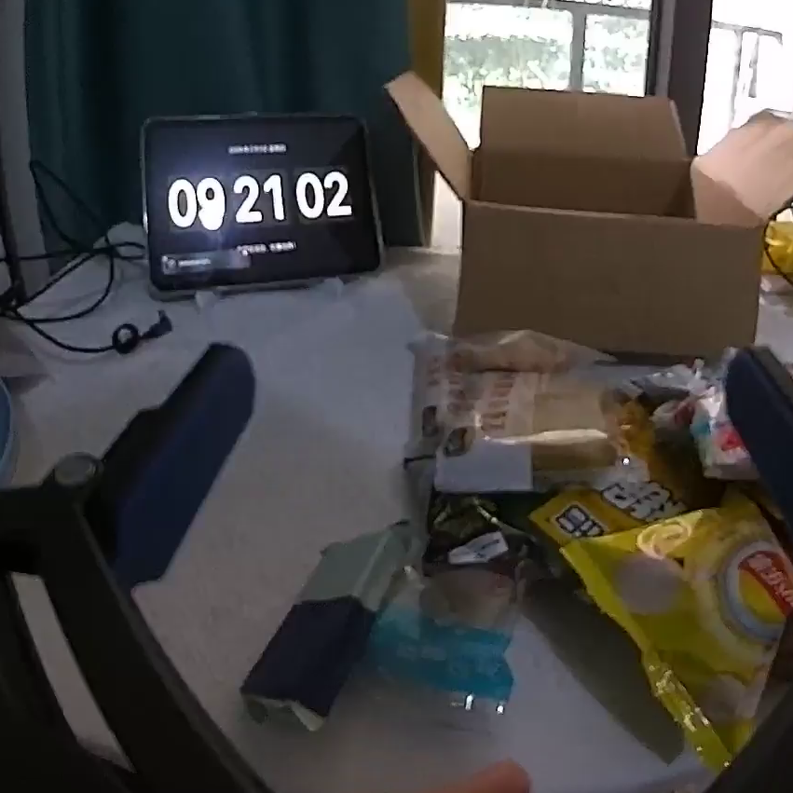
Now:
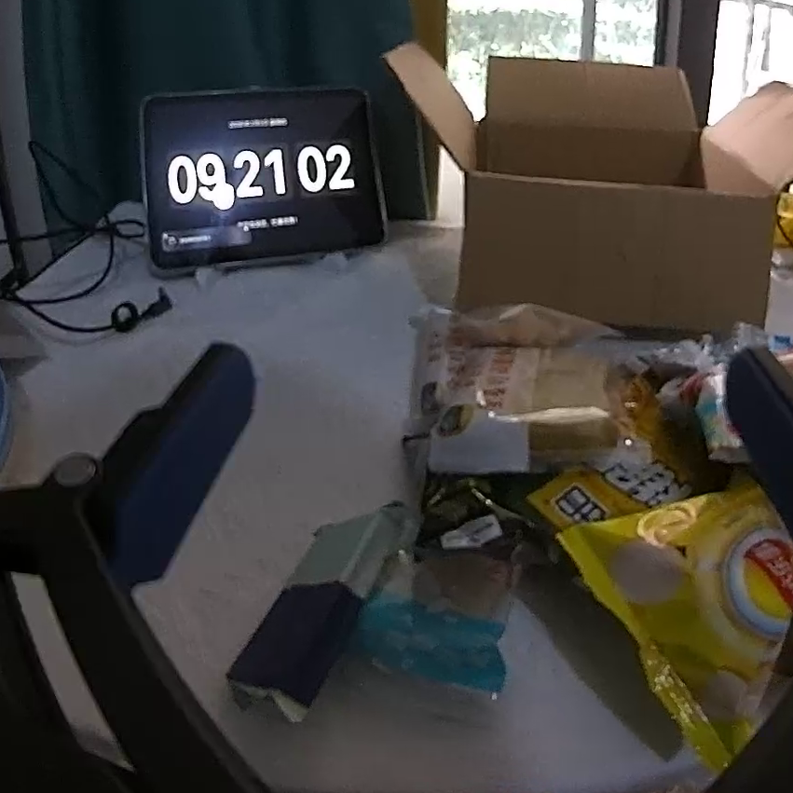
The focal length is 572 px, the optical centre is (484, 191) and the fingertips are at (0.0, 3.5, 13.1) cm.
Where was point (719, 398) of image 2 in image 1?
[713, 417]
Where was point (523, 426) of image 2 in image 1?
[523, 447]
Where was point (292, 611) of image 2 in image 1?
[303, 626]
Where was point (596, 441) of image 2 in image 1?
[595, 460]
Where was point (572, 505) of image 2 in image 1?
[572, 522]
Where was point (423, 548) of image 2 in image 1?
[432, 564]
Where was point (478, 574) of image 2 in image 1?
[484, 588]
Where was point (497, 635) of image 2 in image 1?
[503, 647]
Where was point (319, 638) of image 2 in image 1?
[332, 651]
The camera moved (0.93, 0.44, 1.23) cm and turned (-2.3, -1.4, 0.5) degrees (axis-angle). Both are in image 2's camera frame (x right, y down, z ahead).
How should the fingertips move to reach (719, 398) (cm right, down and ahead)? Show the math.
Match in image 1: (713, 417)
Lens distortion: too large to triangulate
Depth by eye ≈ 24.1 cm
Right of the camera ≈ 11.1 cm
Down from the camera ≈ 9.8 cm
From the fingertips = (right, down, depth) − fingertips = (11.1, 9.8, 24.1) − (0.0, 3.5, 13.1) = (11.1, 6.3, 11.0) cm
Between the fingers? no
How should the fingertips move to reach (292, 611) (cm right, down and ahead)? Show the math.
Match in image 1: (303, 626)
Lens distortion: too large to triangulate
Depth by eye ≈ 17.9 cm
Right of the camera ≈ -7.9 cm
Down from the camera ≈ 17.4 cm
From the fingertips = (right, down, depth) − fingertips = (-7.9, 17.4, 17.9) − (0.0, 3.5, 13.1) = (-7.9, 13.9, 4.8) cm
Between the fingers? no
